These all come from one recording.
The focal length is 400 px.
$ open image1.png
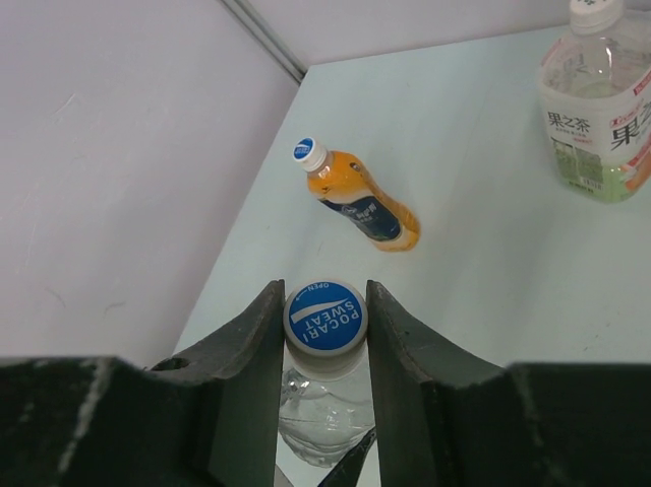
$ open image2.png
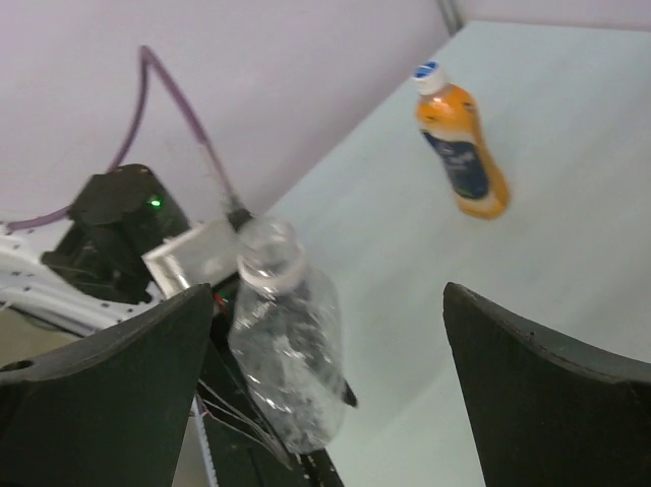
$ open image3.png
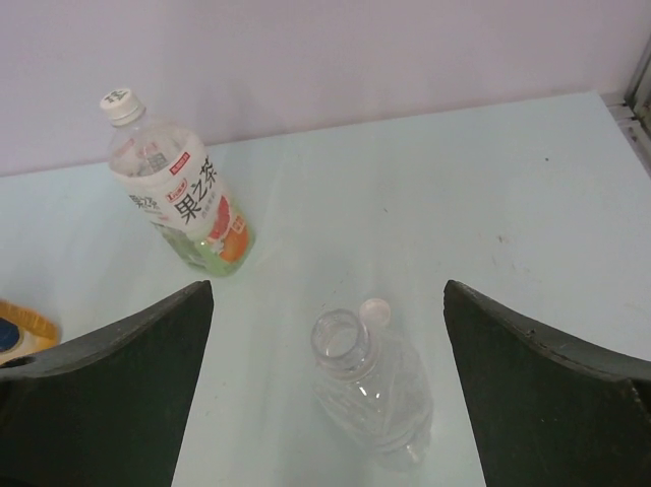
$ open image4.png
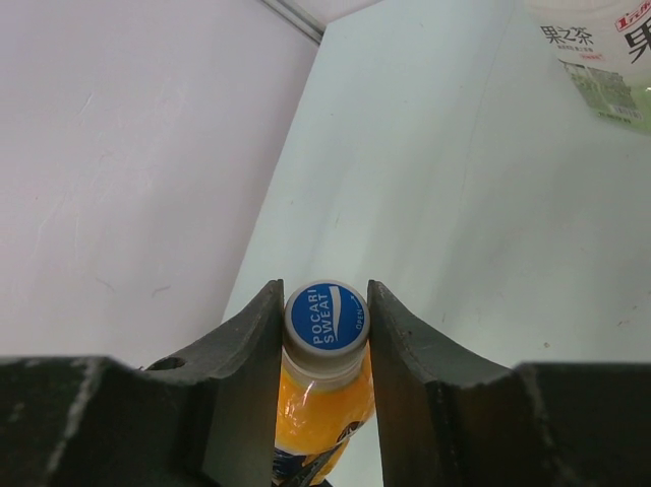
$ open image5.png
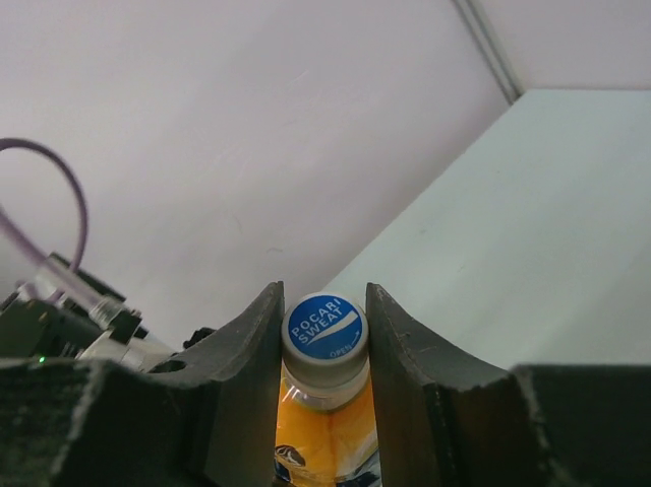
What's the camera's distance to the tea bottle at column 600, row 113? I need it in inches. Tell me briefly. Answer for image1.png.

11.9 inches.

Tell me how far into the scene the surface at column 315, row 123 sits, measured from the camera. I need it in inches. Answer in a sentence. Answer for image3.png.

Its depth is about 24.0 inches.

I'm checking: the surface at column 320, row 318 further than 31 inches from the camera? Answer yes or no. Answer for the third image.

No.

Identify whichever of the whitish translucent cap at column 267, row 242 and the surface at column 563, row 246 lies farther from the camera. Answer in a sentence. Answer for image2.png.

The surface at column 563, row 246 sits farther back.

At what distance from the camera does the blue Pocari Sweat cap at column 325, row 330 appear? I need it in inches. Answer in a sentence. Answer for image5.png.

The blue Pocari Sweat cap at column 325, row 330 sits about 5.1 inches away.

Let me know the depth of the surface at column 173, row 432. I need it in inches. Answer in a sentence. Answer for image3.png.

That's 4.5 inches.

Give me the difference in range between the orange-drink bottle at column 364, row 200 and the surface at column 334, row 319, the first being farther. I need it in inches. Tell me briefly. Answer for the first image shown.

Looks like 12.2 inches.

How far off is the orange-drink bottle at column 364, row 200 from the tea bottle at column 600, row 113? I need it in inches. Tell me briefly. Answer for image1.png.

roughly 8.8 inches

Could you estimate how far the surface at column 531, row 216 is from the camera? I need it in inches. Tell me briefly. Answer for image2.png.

Looks like 19.3 inches.

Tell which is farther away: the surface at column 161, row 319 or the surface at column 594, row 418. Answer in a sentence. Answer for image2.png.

That's the surface at column 161, row 319.

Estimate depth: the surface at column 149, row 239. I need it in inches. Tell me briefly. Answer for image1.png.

Depth: 29.1 inches.

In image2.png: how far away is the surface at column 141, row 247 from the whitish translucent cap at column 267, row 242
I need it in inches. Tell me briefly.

Close to 5.5 inches.

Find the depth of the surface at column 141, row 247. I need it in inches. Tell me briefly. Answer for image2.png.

10.9 inches, roughly.

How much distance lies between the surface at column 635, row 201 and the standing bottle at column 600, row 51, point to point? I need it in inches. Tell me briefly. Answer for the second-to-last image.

Around 5.3 inches, point to point.

